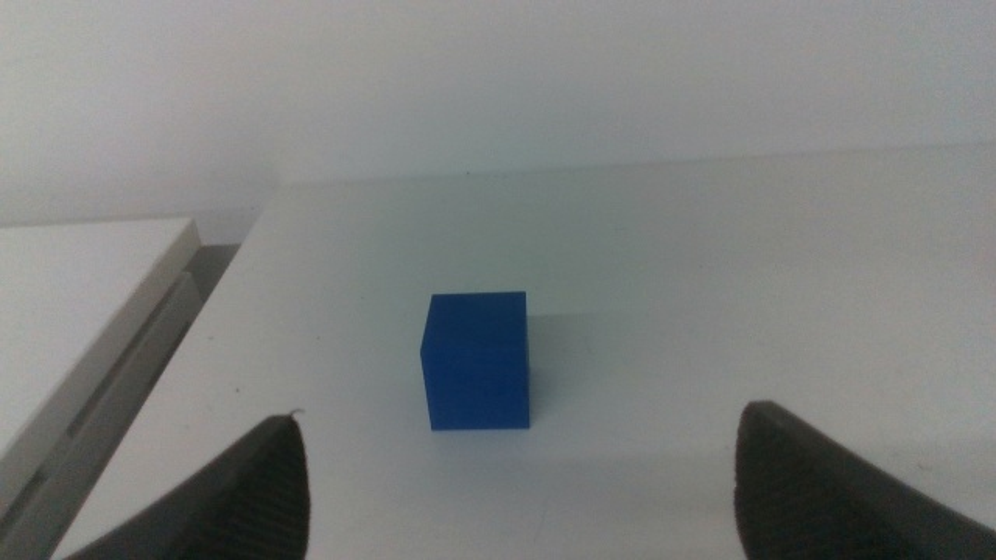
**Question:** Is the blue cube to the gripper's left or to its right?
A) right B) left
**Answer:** B

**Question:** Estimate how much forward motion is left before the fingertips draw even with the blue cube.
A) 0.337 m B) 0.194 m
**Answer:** B

